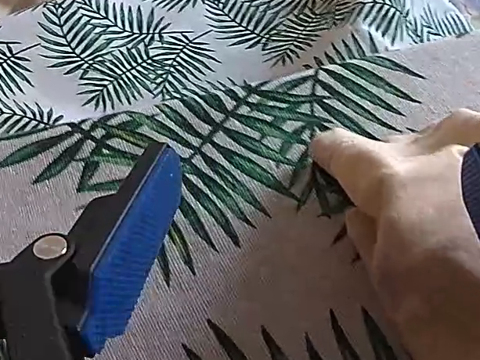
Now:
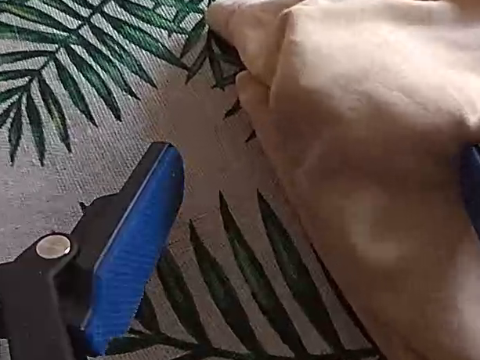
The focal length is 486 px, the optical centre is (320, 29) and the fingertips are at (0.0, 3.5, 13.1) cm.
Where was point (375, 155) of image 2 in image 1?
[466, 282]
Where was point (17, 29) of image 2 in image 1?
[131, 155]
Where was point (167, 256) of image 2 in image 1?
out of view
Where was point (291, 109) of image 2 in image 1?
[398, 241]
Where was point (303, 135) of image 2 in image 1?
[406, 268]
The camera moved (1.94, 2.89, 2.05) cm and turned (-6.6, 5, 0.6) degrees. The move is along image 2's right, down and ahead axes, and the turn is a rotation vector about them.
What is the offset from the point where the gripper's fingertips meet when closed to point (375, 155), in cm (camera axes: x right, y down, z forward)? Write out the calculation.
Match in image 1: (466, 282)
Lens distortion: too large to triangulate
Estimated depth ≈ 11.5 cm
Right of the camera ≈ 1.4 cm
Down from the camera ≈ 3.1 cm
Offset = (right, down, depth) − fingertips = (1.4, 3.1, 11.5) − (0.0, 3.5, 13.1) = (1.4, -0.4, -1.6) cm
Between the fingers? yes
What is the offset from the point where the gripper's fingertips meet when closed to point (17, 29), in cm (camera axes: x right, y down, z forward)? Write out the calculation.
Match in image 1: (131, 155)
Lens distortion: too large to triangulate
Estimated depth ≈ 14.4 cm
Right of the camera ≈ -10.4 cm
Down from the camera ≈ 0.0 cm
Offset = (right, down, depth) − fingertips = (-10.4, 0.0, 14.4) − (0.0, 3.5, 13.1) = (-10.4, -3.5, 1.3) cm
Between the fingers? no
